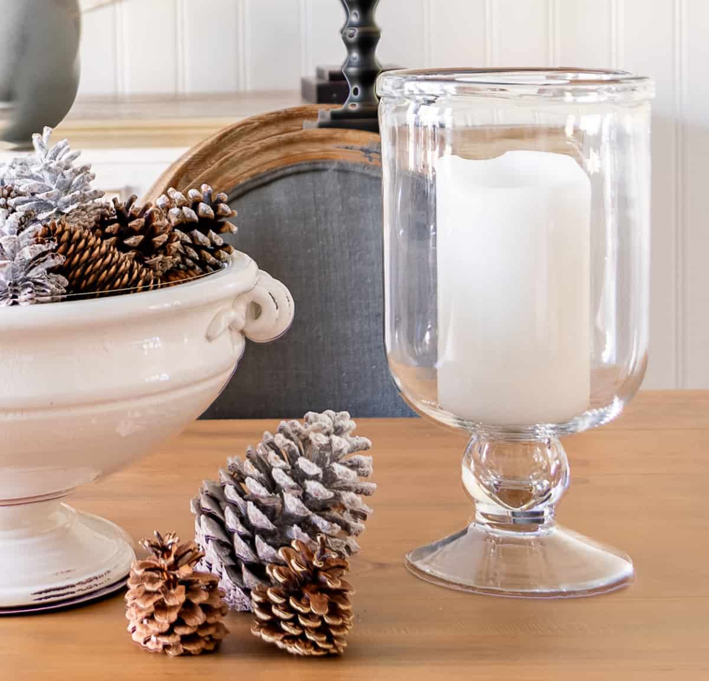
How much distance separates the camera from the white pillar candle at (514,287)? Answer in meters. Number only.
0.871
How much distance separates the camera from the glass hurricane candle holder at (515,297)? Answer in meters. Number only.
0.871
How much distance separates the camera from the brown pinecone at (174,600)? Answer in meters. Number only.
0.813
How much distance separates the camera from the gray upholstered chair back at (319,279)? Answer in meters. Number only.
1.627
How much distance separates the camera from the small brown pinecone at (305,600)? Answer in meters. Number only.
0.811
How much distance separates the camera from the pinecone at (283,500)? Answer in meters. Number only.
0.867
